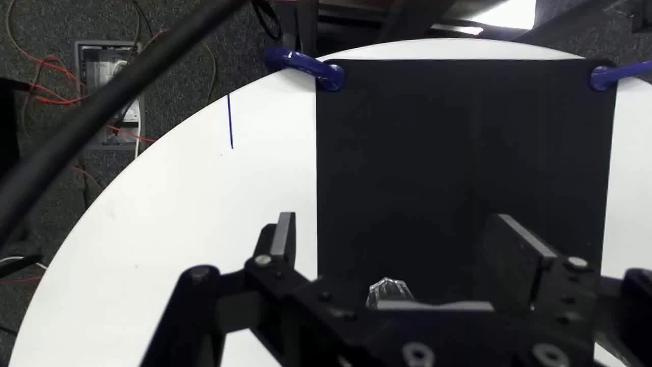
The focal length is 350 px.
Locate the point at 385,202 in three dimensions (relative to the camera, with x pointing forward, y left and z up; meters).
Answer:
(0.442, -0.082, -0.024)

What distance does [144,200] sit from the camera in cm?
44.0

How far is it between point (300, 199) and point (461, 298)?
24.8 cm

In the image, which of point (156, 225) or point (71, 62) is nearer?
point (156, 225)

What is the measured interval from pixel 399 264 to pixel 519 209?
17.0 cm

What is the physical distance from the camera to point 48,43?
121.0cm

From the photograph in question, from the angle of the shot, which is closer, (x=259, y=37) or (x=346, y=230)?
(x=346, y=230)

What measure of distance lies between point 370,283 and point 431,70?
278 mm

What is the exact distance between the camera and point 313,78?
42.7 cm

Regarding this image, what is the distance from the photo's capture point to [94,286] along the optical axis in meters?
0.45

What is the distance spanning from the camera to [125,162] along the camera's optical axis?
4.270 feet

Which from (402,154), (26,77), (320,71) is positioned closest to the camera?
(320,71)

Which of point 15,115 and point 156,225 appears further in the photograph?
point 15,115

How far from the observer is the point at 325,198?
0.44 meters

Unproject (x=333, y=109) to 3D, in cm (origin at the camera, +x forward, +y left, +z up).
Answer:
(42.9, -1.6, 9.0)

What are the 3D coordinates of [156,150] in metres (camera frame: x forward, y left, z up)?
(0.434, 0.205, 0.040)

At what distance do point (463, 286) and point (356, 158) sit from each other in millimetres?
220

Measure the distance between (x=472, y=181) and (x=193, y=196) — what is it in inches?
13.91

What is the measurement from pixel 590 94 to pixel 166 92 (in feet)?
4.11

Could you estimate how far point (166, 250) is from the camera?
446 millimetres

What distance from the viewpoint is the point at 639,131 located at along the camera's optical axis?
44.0 centimetres

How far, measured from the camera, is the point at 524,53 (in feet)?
1.39

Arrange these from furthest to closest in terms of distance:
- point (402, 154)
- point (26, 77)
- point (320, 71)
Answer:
point (26, 77) > point (402, 154) > point (320, 71)
